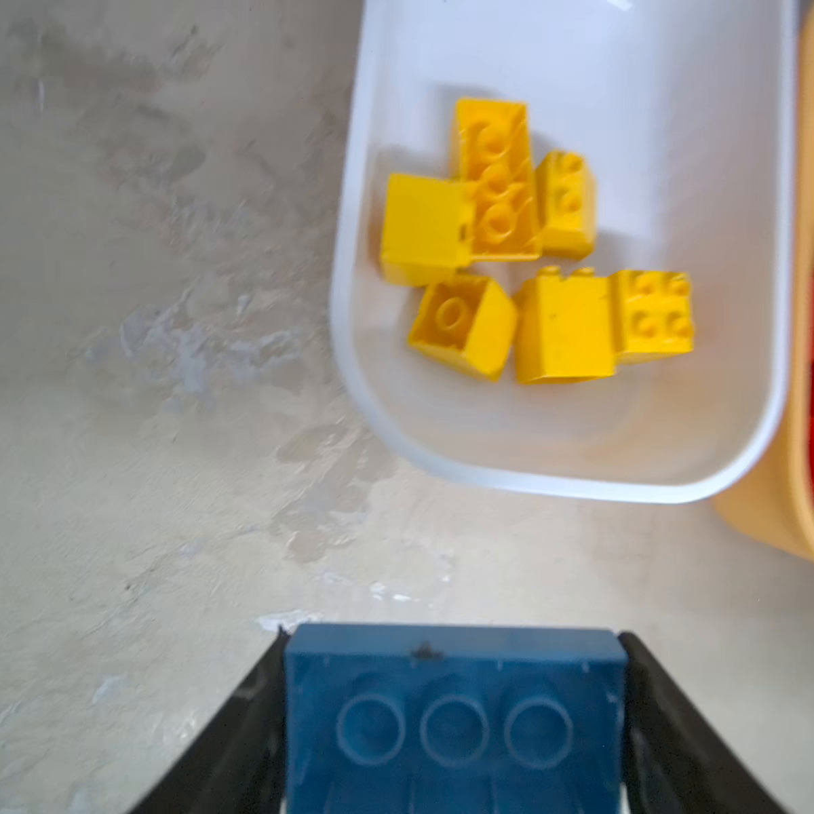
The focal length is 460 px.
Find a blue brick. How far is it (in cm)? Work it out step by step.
Pixel: (433, 719)
Opposite edges: (287, 719), (622, 719)
Apparent size = 622 - 287 = 335 px
Physical size ≈ 5.7 cm
Distance = focal length * physical size / apparent size = 460 * 5.7 / 335 = 7.8 cm
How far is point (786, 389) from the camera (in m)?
0.166
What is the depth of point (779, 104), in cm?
17.8
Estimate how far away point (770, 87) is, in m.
0.182
